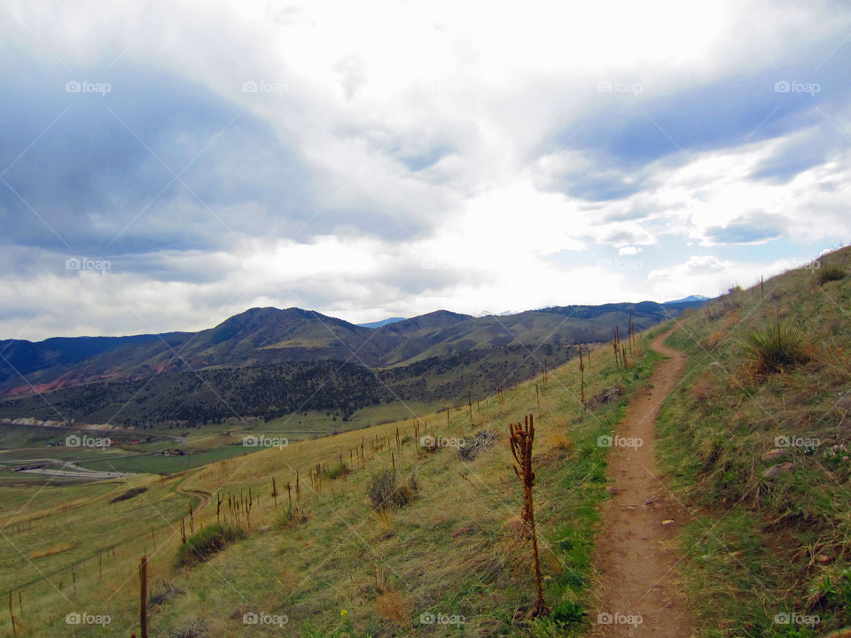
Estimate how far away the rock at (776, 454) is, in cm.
586.3
